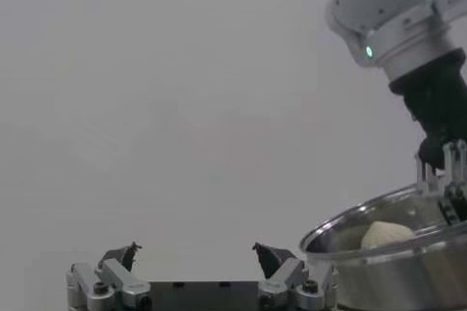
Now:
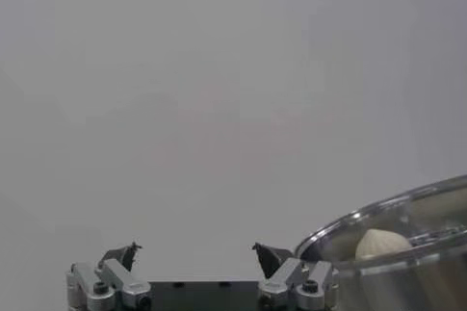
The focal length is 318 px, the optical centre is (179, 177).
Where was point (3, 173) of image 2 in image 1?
[8, 169]
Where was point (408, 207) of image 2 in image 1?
[415, 200]
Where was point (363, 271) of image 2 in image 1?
[369, 260]
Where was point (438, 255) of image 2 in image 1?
[445, 243]
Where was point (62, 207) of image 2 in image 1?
[66, 202]
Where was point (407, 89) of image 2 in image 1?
hidden
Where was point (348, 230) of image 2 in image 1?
[353, 223]
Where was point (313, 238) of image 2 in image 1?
[318, 231]
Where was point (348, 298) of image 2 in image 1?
[353, 288]
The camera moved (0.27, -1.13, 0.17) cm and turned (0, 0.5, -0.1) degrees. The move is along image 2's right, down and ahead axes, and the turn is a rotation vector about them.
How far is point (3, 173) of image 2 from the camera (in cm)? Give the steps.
Same point in image 1: (8, 169)
Lens distortion: small
Without the rotation = (8, 169) rotated by (0, -0.5, 0.1) degrees = (4, 169)
Disparity in y = 169 - 173 = -4 px, too small to triangulate
Estimated depth ≈ 71.5 cm
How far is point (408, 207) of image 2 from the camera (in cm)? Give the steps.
Same point in image 1: (415, 200)
Lens distortion: small
Without the rotation = (415, 200) rotated by (0, -0.5, 0.1) degrees = (411, 200)
Disparity in y = 200 - 207 = -7 px, too small to triangulate
Estimated depth ≈ 50.6 cm
